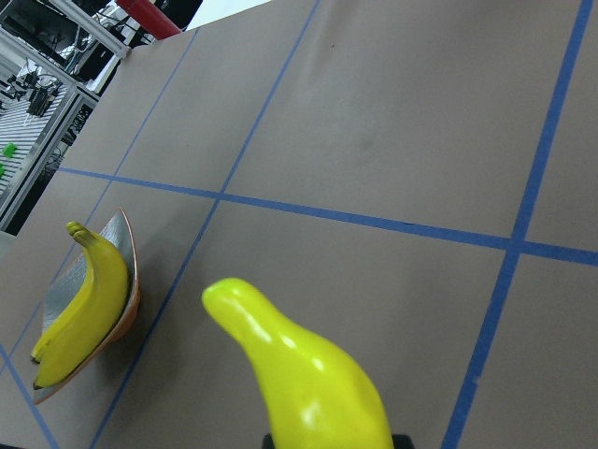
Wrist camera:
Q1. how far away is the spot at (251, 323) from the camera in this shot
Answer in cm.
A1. 13.9

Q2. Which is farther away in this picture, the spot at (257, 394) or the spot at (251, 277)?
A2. spot at (251, 277)

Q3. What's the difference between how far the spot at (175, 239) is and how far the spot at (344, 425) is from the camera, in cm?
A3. 50.9

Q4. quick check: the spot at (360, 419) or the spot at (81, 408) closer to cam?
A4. spot at (360, 419)

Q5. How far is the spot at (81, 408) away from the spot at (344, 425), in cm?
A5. 59.0

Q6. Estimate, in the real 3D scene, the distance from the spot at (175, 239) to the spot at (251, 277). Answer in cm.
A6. 19.3

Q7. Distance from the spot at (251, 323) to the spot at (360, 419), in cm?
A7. 4.4

